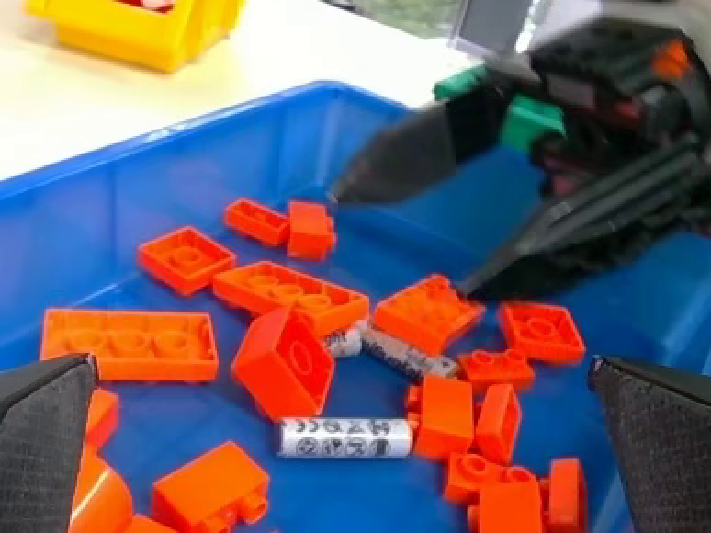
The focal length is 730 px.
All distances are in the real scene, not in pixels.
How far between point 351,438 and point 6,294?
5.29 inches

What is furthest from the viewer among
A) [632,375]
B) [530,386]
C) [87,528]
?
[530,386]

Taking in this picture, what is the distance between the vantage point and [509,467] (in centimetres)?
24.2

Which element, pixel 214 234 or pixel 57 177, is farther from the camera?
pixel 214 234

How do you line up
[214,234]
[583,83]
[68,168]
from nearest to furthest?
[583,83], [68,168], [214,234]

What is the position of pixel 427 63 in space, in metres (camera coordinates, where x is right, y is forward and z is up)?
(0.068, 0.730, 0.196)

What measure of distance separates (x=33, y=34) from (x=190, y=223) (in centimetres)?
34.6

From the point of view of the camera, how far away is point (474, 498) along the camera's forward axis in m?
0.24

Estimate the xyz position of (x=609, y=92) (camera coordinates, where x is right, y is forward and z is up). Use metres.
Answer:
(0.072, 0.218, 0.049)

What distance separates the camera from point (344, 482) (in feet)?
0.78

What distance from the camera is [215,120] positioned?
0.32 meters

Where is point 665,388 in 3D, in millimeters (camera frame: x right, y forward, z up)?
(37, 89, -15)

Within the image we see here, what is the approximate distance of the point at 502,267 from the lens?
0.18 m

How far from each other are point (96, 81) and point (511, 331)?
0.36 meters

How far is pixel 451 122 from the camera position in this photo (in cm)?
25.5

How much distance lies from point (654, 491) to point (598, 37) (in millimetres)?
176

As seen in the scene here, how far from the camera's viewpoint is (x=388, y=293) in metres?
0.34

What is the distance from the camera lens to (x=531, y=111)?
367mm

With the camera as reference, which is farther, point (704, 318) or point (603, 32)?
point (704, 318)

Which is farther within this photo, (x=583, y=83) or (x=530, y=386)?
(x=530, y=386)

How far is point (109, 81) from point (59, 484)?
1.616 ft

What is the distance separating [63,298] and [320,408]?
0.11 m

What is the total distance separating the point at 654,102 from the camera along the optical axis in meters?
0.21
